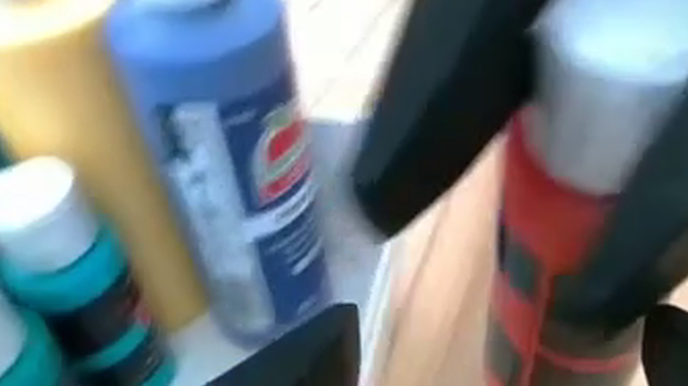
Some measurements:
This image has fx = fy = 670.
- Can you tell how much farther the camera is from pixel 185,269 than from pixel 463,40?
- by 19.1 centimetres
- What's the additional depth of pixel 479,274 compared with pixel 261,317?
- 4.3 centimetres more distance.
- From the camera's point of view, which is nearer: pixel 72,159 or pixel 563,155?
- Pixel 563,155, it seems.
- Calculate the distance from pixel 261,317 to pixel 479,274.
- It comes to 10.0 centimetres.
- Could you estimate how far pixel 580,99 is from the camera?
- It's roughly 7.2 centimetres from the lens.
